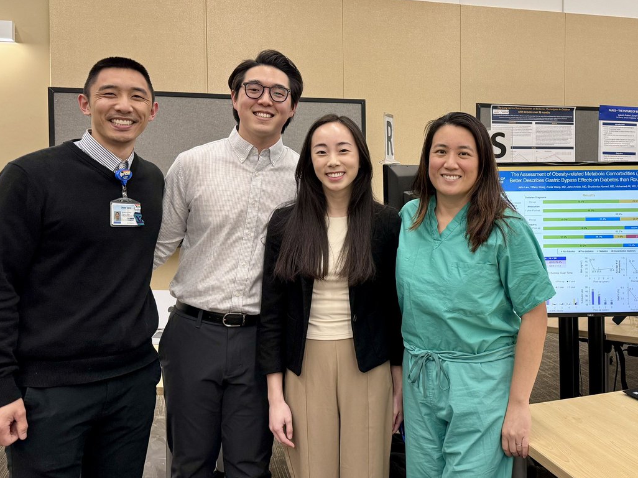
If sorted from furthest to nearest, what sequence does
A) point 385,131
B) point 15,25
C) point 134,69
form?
1. point 15,25
2. point 385,131
3. point 134,69

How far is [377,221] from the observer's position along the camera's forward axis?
4.82 feet

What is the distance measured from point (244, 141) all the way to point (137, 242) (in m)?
0.48

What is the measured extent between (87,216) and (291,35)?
11.2ft

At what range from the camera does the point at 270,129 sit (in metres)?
1.60

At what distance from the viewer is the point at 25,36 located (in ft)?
13.2

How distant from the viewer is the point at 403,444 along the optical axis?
1.89 meters

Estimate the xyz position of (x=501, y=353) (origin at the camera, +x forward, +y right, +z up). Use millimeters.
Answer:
(1232, 455, -285)

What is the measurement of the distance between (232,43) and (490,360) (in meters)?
3.71

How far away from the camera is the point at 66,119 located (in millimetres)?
3848

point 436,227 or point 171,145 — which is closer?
point 436,227

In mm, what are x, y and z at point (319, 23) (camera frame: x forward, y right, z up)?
(4347, 10, 1874)

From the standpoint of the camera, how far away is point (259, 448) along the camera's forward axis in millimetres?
1570

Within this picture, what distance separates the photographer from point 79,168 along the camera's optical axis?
1387 millimetres

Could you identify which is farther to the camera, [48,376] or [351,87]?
[351,87]

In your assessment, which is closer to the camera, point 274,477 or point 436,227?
point 436,227

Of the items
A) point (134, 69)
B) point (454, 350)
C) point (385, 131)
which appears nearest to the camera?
point (454, 350)

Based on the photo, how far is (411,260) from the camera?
1.31 metres

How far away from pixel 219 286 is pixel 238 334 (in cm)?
16

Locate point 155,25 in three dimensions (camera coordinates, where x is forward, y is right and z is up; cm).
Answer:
(403, -130, 170)

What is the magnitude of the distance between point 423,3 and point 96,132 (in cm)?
392

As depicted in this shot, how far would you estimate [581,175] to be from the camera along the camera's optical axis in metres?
1.57

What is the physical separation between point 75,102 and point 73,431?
3.17m
